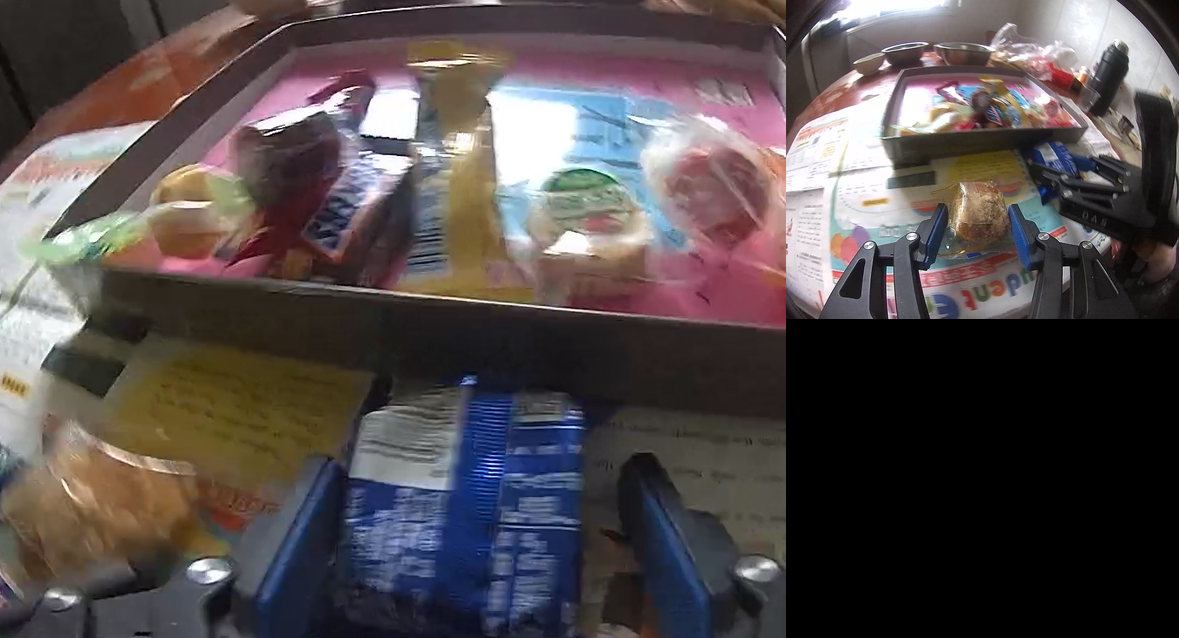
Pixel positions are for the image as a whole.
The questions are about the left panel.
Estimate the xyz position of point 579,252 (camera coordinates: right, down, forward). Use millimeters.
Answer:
(46, -17, 126)

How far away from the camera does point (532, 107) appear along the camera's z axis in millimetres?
224

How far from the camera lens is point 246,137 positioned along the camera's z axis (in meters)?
0.15

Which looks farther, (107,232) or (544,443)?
(107,232)

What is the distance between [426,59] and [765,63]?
0.636 feet

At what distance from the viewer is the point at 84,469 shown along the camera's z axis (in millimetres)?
122

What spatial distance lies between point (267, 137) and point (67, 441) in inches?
4.05

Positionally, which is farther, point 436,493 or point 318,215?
point 318,215

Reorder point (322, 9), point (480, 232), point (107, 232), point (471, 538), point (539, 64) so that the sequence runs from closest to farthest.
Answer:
1. point (471, 538)
2. point (480, 232)
3. point (107, 232)
4. point (539, 64)
5. point (322, 9)

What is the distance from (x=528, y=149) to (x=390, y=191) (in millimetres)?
68

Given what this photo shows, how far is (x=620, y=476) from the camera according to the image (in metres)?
0.12

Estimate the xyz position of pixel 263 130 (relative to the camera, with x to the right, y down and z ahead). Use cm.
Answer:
(-3.9, -5.4, 14.5)

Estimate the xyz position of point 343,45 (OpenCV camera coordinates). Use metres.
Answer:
(-0.037, -0.171, 0.306)

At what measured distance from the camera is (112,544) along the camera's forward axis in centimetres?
11.4

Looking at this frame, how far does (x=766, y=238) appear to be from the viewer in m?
0.12

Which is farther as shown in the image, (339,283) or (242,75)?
(242,75)

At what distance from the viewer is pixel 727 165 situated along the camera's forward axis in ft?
0.37

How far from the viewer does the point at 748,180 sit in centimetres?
11.3

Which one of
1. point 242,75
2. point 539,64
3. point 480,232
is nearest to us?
point 480,232

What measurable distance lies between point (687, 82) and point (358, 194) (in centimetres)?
18.4

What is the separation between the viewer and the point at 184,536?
13.3 cm

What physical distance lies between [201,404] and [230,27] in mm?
530

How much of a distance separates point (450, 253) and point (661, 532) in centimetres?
8.9
